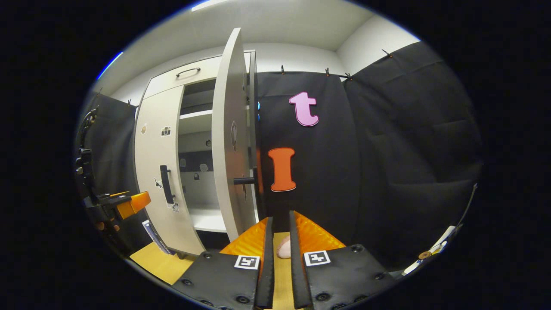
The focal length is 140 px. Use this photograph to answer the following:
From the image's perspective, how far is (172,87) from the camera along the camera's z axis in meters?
0.331

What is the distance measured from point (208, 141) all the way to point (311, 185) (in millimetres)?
634

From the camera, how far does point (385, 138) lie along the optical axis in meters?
0.695

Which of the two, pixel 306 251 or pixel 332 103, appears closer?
pixel 306 251

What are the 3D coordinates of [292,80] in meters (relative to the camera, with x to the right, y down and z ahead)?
(0.113, -0.605, 0.797)

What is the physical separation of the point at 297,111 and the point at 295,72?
37.9 cm

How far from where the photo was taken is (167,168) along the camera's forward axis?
327 mm

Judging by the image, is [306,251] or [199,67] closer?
[306,251]

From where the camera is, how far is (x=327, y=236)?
0.088 metres

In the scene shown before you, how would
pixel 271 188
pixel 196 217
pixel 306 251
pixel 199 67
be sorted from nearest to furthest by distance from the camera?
pixel 306 251 → pixel 199 67 → pixel 196 217 → pixel 271 188

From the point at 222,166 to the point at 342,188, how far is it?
2.854 ft

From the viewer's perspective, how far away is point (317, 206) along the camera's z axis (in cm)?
77.7

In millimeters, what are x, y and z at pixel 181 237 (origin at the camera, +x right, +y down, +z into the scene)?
(-314, 295, 300)

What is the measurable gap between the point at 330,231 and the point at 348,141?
2.352 ft

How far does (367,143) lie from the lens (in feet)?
2.665

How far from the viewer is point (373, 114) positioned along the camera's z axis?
74.9cm

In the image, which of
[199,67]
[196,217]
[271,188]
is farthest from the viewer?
[271,188]

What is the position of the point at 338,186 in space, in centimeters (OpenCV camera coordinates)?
(40.1, 20.3, 80.3)

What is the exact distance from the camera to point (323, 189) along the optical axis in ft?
2.579

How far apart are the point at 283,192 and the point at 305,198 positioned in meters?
0.146

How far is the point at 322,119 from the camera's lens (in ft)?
2.632

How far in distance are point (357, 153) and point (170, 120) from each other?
1055mm

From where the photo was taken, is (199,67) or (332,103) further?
(332,103)
